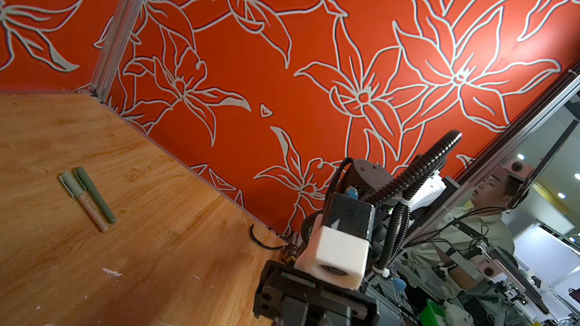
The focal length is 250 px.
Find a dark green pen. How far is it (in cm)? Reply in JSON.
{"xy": [79, 172], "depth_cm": 47.3}
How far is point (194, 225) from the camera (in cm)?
58.4
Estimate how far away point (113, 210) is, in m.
0.478
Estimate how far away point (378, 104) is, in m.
0.697
